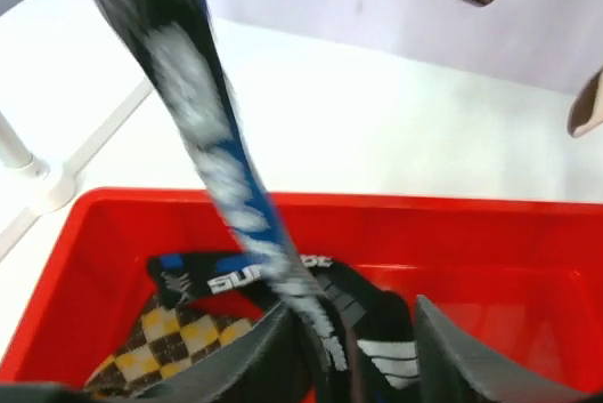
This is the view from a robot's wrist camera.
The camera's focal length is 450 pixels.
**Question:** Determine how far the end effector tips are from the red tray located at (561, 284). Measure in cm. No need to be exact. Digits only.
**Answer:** 31

